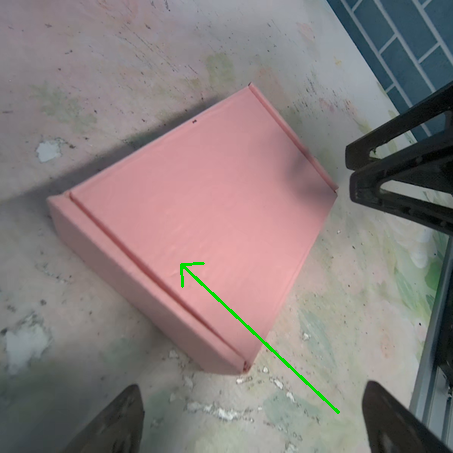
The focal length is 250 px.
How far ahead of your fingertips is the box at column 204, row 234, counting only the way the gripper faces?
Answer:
5.4 cm.
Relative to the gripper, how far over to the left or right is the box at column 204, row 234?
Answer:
Left by 2.1 cm.
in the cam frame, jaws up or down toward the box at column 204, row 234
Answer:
Up.
